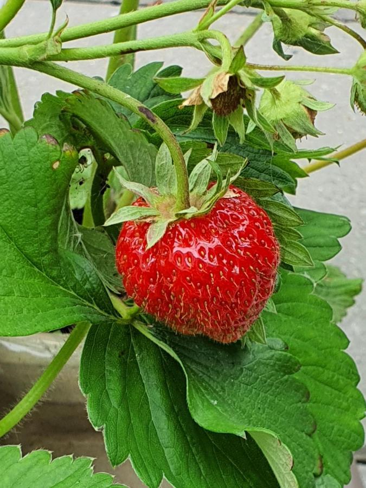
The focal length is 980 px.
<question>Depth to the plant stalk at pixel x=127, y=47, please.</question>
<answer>Somewhere near 19.9 cm.</answer>
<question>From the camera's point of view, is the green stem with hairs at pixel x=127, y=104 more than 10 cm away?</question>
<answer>yes</answer>
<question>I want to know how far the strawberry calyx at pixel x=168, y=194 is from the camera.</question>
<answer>About 21.7 cm.</answer>
